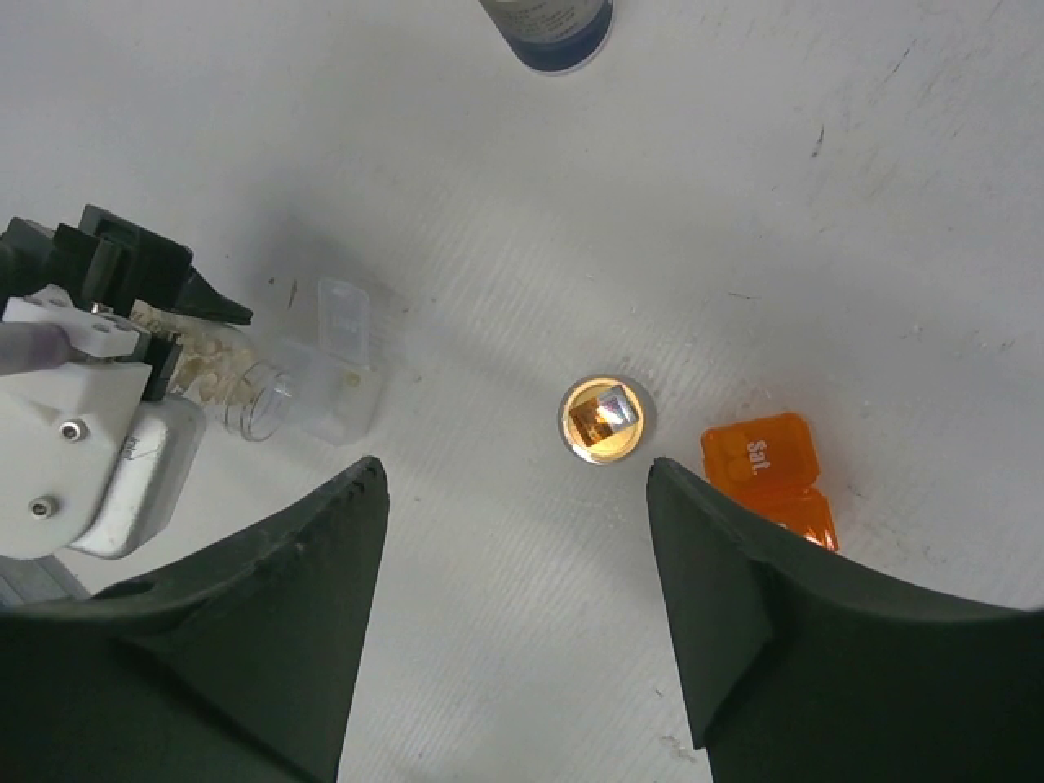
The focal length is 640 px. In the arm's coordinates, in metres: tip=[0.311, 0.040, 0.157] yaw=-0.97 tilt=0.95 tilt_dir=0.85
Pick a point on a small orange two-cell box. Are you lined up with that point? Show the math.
Small orange two-cell box: at (762, 460)
Going straight down, the gripper lands at: (622, 445)
Offset right in the image ≈ 0.056 m
Offset up in the image ≈ -0.005 m
Image right, in the arm's axes = (cos(yaw), sin(yaw)) = (cos(-0.97), sin(-0.97)) = (0.565, -0.825)
Image up, in the arm's axes = (-sin(yaw), cos(yaw)) = (0.825, 0.565)
Move = offset right × image right + offset up × image up = 0.056 × (0.565, -0.825) + (-0.005) × (0.825, 0.565) = (0.028, -0.049) m
New position = tip + move = (0.311, 0.040) + (0.028, -0.049) = (0.339, -0.009) m
Length of the move = √(0.028² + (-0.049)²) = 0.056 m
Lined up (within 0.02 m)? 0.056 ≥ 0.02, so no
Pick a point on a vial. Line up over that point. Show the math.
Vial: at (552, 33)
Going straight down, the gripper lands at: (622, 445)
Offset right in the image ≈ -0.023 m
Offset up in the image ≈ 0.170 m
Image right, in the arm's axes = (cos(yaw), sin(yaw)) = (cos(-0.97), sin(-0.97)) = (0.565, -0.825)
Image up, in the arm's axes = (-sin(yaw), cos(yaw)) = (0.825, 0.565)
Move = offset right × image right + offset up × image up = -0.023 × (0.565, -0.825) + 0.170 × (0.825, 0.565) = (0.127, 0.115) m
New position = tip + move = (0.311, 0.040) + (0.127, 0.115) = (0.438, 0.155) m
Length of the move = √(0.127² + 0.115²) = 0.171 m
Lined up already (within 0.02 m)? 0.171 ≥ 0.02, so no
